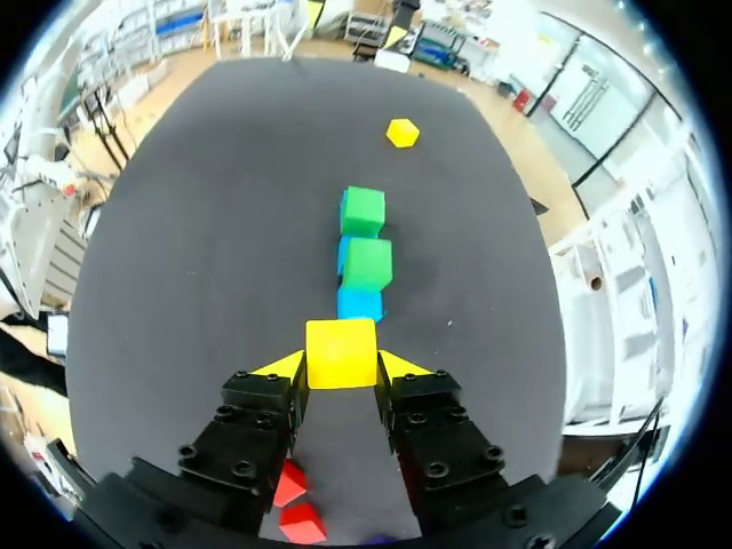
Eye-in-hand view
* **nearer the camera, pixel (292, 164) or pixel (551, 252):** pixel (292, 164)
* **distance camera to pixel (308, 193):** 0.25 m
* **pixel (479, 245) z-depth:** 0.27 m
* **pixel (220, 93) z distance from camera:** 0.31 m
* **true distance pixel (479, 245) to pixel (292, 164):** 0.25 m
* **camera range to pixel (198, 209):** 0.22 m
